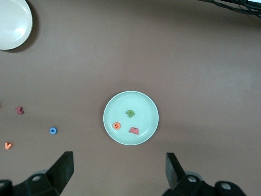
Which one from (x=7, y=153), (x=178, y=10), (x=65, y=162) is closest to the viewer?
(x=65, y=162)

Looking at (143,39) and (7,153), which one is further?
(7,153)

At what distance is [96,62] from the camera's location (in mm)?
564

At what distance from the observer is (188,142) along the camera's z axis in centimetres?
60.3

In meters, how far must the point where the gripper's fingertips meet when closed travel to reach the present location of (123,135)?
0.43

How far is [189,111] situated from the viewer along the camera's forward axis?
0.59 m

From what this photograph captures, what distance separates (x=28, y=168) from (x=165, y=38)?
28.05 inches

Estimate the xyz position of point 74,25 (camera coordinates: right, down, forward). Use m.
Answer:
(-0.198, -0.256, 0.548)

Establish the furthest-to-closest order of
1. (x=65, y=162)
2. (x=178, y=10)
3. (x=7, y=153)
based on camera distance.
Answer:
(x=7, y=153)
(x=178, y=10)
(x=65, y=162)

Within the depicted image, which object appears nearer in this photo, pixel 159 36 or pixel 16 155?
pixel 159 36

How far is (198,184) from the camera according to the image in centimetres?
10.0

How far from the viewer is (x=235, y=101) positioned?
58.9 cm

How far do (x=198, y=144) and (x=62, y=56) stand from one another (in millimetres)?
598

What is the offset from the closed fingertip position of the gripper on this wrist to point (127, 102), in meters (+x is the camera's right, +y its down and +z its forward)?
(-0.003, -0.047, 0.411)

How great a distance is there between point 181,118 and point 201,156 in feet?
0.57

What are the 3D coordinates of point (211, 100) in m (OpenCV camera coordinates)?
(0.297, 0.006, 0.587)

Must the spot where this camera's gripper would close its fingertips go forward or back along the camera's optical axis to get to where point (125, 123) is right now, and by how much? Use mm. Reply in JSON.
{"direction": "forward", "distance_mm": 420}

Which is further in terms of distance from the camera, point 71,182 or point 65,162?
point 71,182

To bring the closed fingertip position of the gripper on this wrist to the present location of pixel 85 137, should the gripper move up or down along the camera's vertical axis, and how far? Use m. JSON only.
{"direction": "down", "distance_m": 0.086}

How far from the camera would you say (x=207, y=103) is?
58.8 cm

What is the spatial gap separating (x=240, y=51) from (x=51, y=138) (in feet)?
2.52

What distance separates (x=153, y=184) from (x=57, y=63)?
0.59 meters

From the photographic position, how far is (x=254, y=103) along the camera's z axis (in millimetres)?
591

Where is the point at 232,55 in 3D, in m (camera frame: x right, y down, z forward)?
(0.370, -0.156, 0.570)

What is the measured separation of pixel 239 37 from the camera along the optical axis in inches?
22.16

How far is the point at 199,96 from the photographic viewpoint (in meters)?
0.58

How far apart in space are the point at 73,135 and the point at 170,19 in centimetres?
55.0
